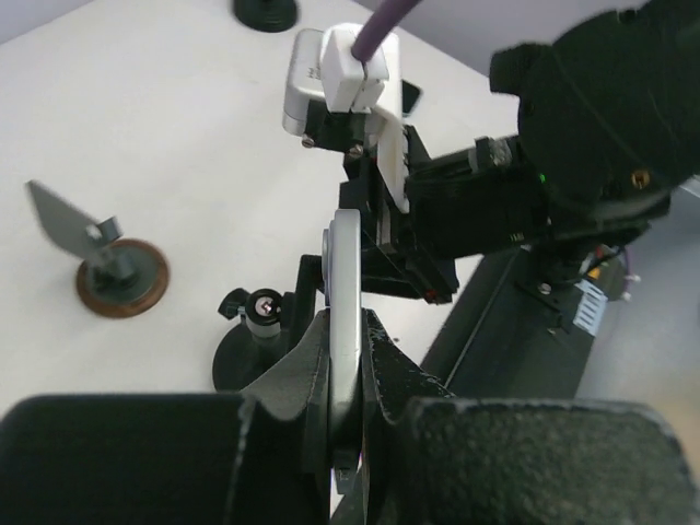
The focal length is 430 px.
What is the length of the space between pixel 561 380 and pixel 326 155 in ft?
1.329

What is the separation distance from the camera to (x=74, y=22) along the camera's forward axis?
616 mm

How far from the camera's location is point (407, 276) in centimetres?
23.5

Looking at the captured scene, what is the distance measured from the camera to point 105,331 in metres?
0.428

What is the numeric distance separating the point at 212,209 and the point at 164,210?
5.5 cm

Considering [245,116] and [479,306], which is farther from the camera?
[245,116]

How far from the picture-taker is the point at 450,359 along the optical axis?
484 mm

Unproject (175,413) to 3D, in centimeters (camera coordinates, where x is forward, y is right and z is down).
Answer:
(3.3, -1.4, 1.1)

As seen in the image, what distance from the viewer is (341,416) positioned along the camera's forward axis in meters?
0.095

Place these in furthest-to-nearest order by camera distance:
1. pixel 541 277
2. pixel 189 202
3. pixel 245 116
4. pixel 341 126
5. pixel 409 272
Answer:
1. pixel 245 116
2. pixel 541 277
3. pixel 189 202
4. pixel 409 272
5. pixel 341 126

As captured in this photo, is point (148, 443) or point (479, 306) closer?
point (148, 443)

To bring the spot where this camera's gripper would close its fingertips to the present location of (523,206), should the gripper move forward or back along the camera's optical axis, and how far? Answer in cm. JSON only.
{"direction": "forward", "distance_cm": 4.9}

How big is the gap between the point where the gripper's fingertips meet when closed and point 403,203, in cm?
7.2

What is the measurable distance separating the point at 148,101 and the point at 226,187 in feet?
0.584

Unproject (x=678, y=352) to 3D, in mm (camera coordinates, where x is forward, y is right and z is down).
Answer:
(538, 413, 106)

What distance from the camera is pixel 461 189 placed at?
0.207 metres

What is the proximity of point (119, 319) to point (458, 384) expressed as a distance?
14.27 inches

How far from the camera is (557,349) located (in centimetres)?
50.5

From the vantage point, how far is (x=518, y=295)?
532 millimetres

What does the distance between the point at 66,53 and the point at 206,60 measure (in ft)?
0.607

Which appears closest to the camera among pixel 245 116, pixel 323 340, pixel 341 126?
pixel 323 340

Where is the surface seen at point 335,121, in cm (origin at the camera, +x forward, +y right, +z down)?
(15.7, -0.6, -5.4)

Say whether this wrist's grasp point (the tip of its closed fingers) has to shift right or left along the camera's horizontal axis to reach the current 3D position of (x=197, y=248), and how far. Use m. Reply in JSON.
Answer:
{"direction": "left", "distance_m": 0.175}

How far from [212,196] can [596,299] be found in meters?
0.505

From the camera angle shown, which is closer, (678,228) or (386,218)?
(386,218)

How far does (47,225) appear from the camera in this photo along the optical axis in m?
0.318

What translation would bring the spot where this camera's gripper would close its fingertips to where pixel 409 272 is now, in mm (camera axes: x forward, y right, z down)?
(80, 32, -15)
